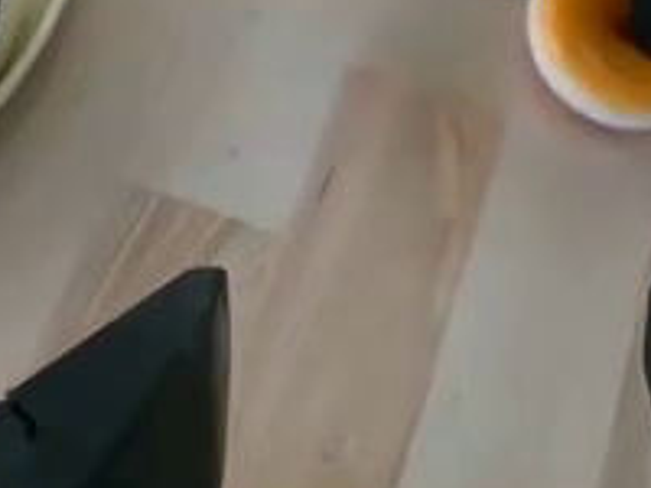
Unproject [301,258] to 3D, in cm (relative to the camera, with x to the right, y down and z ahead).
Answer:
(-0.6, 0.3, 25.4)

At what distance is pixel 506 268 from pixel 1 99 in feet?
0.406

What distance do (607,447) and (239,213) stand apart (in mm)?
102

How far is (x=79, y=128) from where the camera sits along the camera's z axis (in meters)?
0.257

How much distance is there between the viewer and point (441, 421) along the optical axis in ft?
0.811

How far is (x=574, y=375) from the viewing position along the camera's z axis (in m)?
0.252

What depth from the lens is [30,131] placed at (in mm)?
256

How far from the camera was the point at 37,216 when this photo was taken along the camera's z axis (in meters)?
0.251

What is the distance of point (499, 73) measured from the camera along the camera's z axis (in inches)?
10.58

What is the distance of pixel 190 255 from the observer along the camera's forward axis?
0.827ft

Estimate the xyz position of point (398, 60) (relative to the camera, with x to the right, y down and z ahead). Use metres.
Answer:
(0.019, -0.047, 0.267)

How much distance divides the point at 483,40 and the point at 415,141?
0.034 m

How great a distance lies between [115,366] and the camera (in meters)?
0.083

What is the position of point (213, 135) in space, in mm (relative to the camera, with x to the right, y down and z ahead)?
(-28, -27, 259)

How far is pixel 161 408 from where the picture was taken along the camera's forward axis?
3.12 inches
